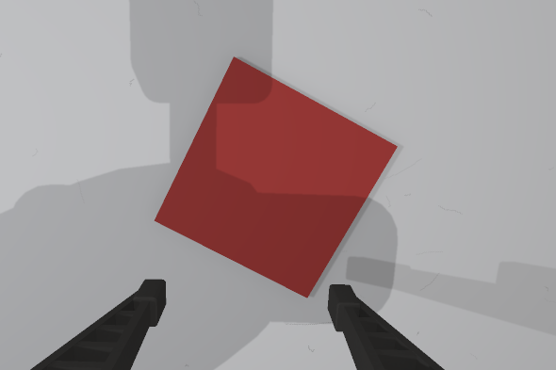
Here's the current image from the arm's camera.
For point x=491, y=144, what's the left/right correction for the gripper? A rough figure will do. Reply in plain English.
12 centimetres to the right, more or less.
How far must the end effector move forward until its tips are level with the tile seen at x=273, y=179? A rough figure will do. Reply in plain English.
The tile seen at x=273, y=179 is 7 centimetres ahead.
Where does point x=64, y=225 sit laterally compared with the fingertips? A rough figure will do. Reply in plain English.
10 centimetres to the left, more or less.
